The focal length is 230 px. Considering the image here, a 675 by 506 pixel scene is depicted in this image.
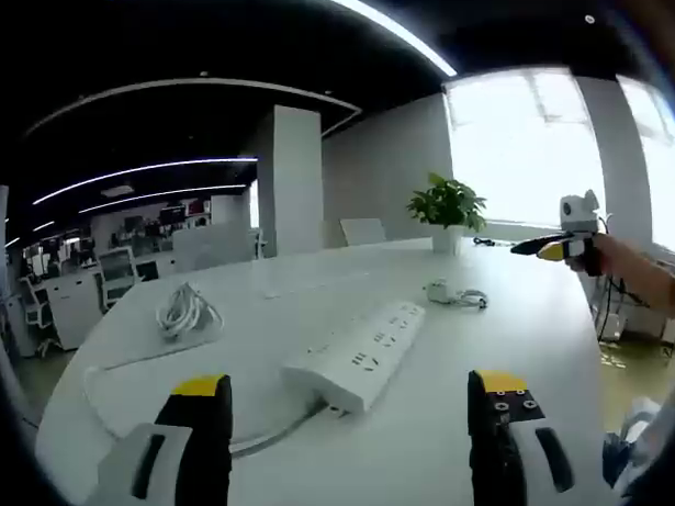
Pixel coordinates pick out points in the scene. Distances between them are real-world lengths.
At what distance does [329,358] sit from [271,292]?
1.127 feet

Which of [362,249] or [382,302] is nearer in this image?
[382,302]

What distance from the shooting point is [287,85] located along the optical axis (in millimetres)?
2147

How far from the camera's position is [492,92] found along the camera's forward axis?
1.588m

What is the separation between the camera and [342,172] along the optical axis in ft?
10.629

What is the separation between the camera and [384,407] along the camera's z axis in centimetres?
16.5

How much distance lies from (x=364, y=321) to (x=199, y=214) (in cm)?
499.0

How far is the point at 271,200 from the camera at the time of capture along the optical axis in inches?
108.70

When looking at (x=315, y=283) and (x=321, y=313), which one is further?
(x=315, y=283)

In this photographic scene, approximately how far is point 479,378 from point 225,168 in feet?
17.552

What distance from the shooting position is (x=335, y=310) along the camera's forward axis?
0.394 m

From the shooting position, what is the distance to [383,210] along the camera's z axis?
281.2 cm

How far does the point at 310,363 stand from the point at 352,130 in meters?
3.373

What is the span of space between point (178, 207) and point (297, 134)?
9.933 ft

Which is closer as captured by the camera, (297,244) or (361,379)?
(361,379)

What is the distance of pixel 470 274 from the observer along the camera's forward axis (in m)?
0.568

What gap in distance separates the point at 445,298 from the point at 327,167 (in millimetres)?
3406

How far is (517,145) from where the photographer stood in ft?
5.124

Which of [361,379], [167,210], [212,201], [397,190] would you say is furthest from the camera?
[212,201]

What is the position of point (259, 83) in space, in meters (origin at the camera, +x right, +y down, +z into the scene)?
(-0.877, -1.908, 2.003)

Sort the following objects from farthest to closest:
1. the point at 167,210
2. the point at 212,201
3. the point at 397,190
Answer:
1. the point at 212,201
2. the point at 167,210
3. the point at 397,190

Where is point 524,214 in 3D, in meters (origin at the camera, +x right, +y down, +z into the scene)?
(1.734, -0.391, 1.644)

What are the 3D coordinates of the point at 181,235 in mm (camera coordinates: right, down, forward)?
(-820, -104, 1029)
